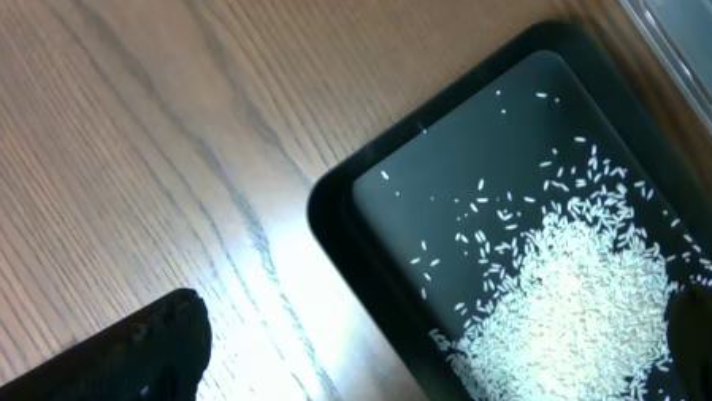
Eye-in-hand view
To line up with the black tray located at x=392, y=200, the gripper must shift left.
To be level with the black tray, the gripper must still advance 20.2cm.
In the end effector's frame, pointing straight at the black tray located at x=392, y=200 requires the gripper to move down.
